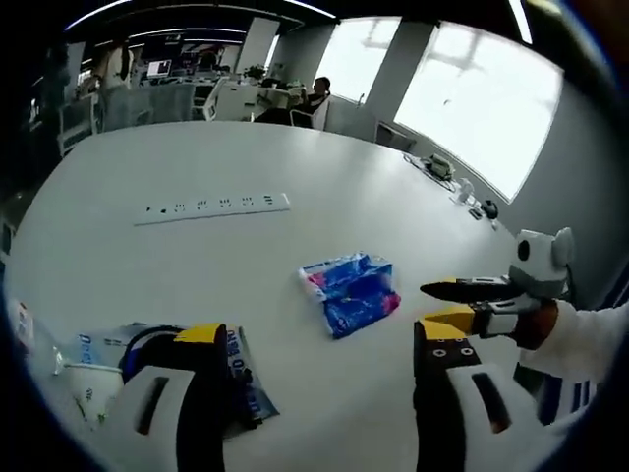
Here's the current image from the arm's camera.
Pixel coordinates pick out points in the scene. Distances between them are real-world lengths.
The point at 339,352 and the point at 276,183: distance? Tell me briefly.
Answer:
Roughly 35.5 centimeters in a straight line.
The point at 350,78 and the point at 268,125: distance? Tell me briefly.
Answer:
Roughly 300.0 centimeters in a straight line.
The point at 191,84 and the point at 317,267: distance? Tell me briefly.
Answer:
Roughly 95.1 centimeters in a straight line.
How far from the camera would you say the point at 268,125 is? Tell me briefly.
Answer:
77.8 centimeters.
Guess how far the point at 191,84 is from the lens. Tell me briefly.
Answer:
Approximately 59.6 centimeters.
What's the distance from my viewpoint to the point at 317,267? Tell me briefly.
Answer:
Close to 29.2 centimeters.
